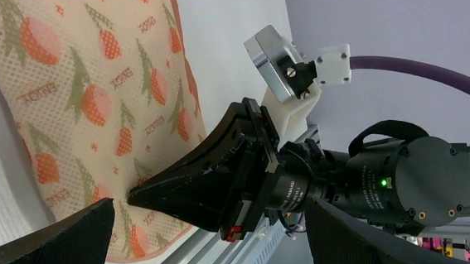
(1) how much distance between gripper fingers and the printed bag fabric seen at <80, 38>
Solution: Approx. 6.0 inches.
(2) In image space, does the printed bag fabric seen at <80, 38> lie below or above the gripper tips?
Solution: Above.
